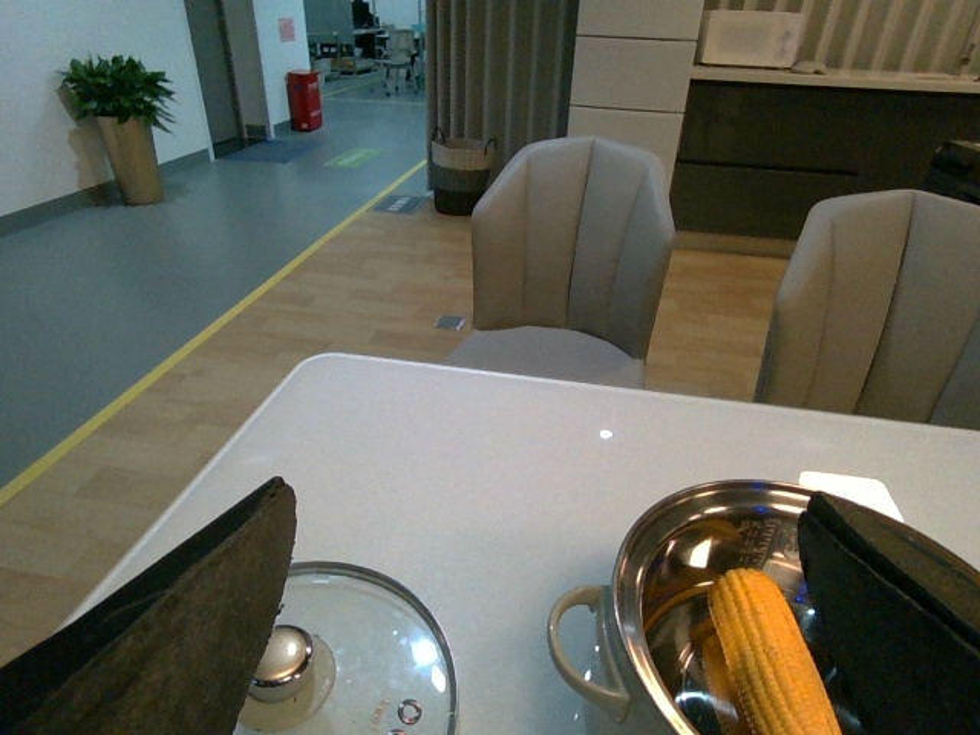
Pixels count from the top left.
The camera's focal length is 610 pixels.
The distance separating the corn at (769, 656) from the fingertips is 0.301 m.
To bring the tool in line with the pot at (599, 689), nudge it right.
The forward offset of the pot at (599, 689) from the gripper's fingertips along the approach axis is 0.127 m.
